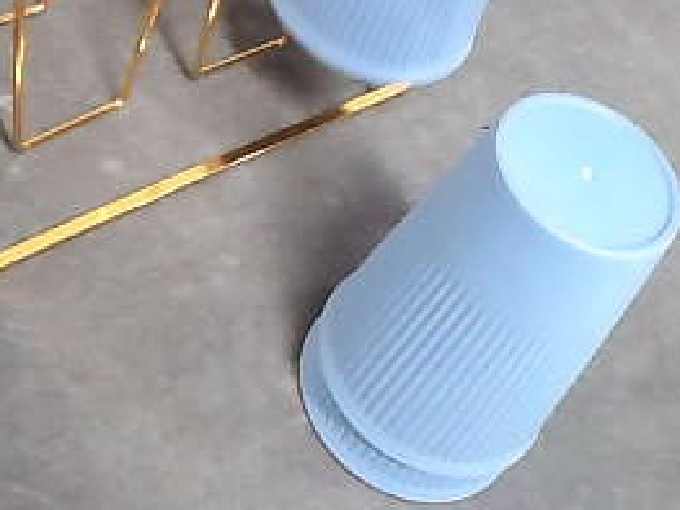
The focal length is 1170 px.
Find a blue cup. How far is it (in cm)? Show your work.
Pixel: (440, 355)
Edge pixels: (406, 215), (575, 376)
Size in the image = √((575 − 406)² + (376 − 215)²) = 233 px
True size ≈ 6.9 cm
Distance from the camera = focal length × true size ÷ size in the image = 1170 × 6.9 ÷ 233 = 34.6 cm
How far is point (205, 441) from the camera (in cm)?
37.8
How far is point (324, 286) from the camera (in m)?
0.426
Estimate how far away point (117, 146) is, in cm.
42.7
